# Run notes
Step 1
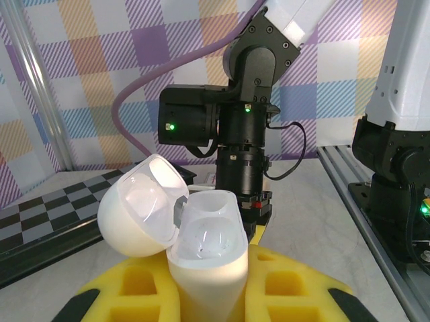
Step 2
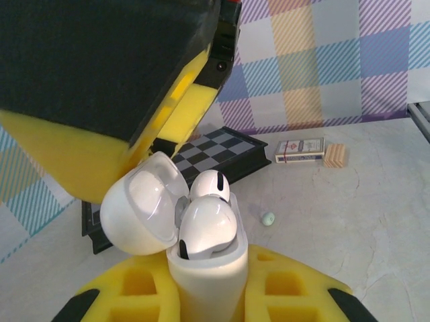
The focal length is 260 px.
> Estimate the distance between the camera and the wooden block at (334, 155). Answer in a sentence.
It's about 463mm away.
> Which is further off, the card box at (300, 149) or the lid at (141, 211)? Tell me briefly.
Farther: the card box
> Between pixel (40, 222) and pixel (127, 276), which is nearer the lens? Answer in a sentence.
Pixel (127, 276) sits closer.
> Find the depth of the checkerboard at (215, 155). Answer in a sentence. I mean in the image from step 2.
The depth is 524mm.
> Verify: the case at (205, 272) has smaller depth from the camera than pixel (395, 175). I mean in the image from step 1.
Yes
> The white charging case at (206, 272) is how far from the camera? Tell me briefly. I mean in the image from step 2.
Depth: 58mm.
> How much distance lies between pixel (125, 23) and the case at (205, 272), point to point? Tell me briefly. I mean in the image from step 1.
Looks like 725mm.
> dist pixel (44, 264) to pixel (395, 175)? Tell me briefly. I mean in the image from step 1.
About 498mm, straight-line.
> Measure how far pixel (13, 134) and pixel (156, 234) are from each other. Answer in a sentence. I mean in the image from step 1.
I'd say 778mm.
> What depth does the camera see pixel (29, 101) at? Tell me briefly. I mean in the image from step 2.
Roughly 62mm from the viewpoint.
